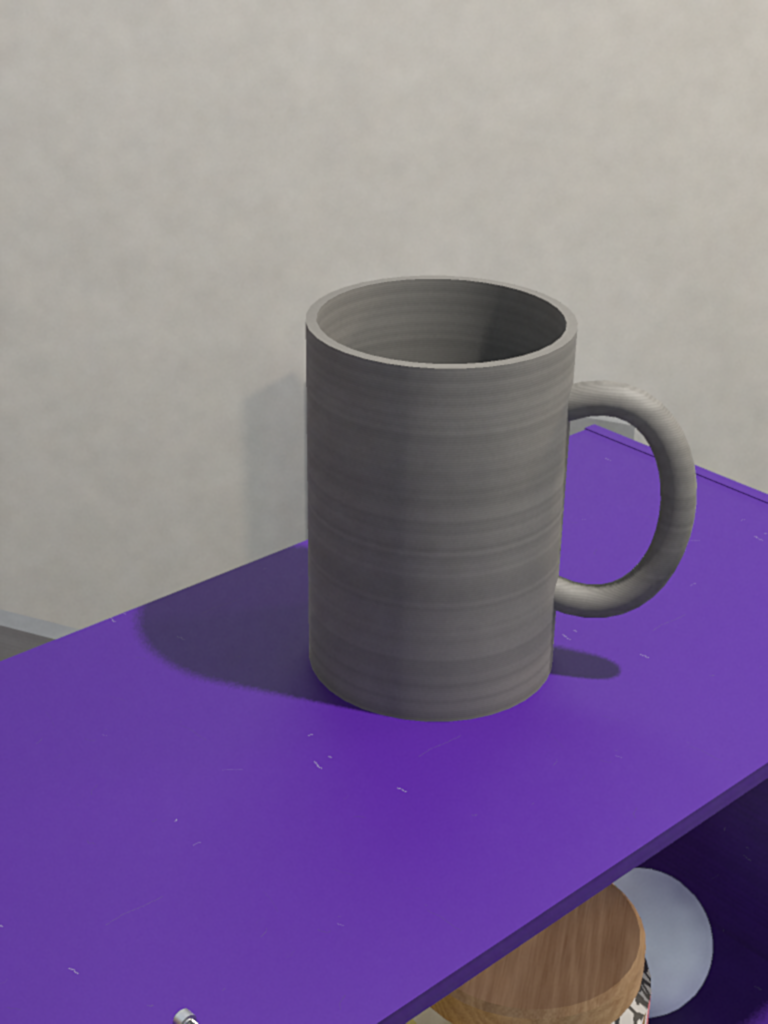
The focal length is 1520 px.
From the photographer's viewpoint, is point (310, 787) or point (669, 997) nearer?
point (310, 787)

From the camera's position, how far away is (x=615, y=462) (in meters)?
0.589

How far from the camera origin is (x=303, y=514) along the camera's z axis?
106.53 inches

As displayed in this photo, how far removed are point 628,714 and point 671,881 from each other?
0.184m

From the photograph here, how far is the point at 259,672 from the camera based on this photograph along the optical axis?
453 millimetres

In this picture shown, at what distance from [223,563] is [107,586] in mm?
209

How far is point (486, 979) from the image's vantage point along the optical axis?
1.553 ft

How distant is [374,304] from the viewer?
1.458 ft

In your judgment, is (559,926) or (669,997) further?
(669,997)

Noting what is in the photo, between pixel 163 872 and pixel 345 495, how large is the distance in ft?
0.359

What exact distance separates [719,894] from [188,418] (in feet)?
6.658

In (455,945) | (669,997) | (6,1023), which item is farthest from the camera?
(669,997)

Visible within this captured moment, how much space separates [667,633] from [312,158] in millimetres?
2045

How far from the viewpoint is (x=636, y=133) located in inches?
98.07

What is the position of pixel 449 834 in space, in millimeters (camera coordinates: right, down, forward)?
(17, 82, 388)

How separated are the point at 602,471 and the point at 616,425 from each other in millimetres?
1751

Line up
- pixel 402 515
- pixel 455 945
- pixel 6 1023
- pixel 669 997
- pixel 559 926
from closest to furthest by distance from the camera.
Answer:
pixel 6 1023 → pixel 455 945 → pixel 402 515 → pixel 559 926 → pixel 669 997

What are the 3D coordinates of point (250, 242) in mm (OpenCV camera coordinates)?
(-217, -437, 2466)

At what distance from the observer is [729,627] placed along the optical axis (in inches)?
18.90

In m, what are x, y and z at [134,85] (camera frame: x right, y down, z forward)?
(-0.382, -0.653, 2.324)

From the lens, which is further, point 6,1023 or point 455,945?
point 455,945

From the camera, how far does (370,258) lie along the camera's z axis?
2512 millimetres

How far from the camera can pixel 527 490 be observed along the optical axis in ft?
1.338
